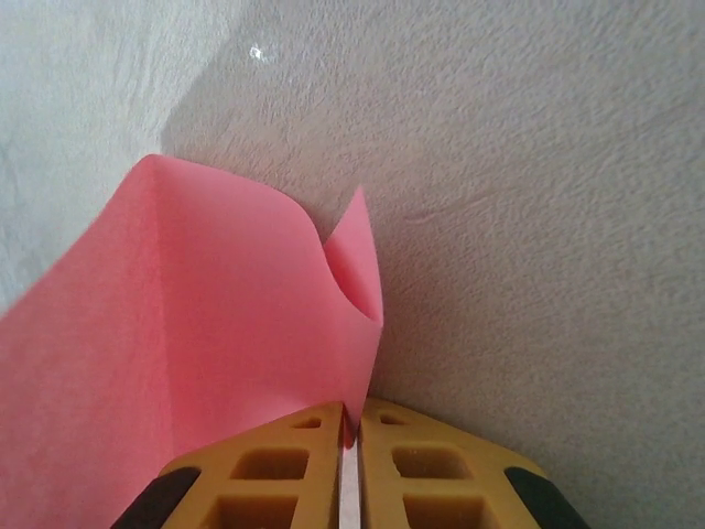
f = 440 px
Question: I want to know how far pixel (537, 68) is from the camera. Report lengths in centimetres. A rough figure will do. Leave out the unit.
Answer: 5

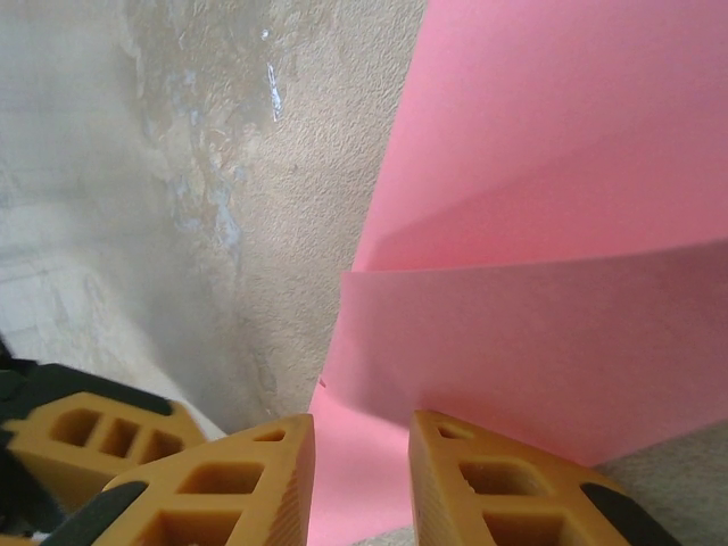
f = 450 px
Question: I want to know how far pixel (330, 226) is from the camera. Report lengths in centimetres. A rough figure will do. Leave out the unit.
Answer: 10

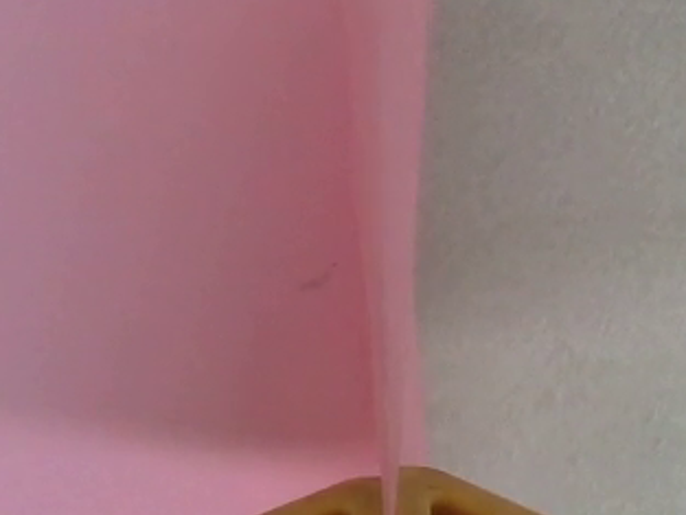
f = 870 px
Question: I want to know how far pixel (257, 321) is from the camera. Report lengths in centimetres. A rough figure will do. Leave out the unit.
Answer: 14

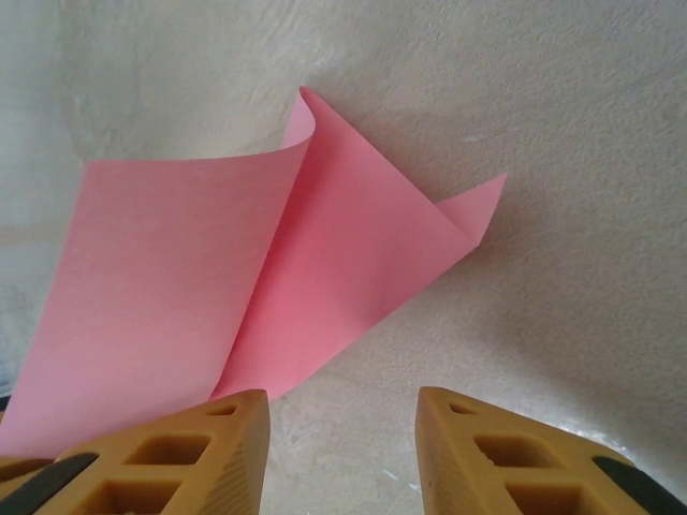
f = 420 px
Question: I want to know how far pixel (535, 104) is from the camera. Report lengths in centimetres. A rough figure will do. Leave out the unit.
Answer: 9

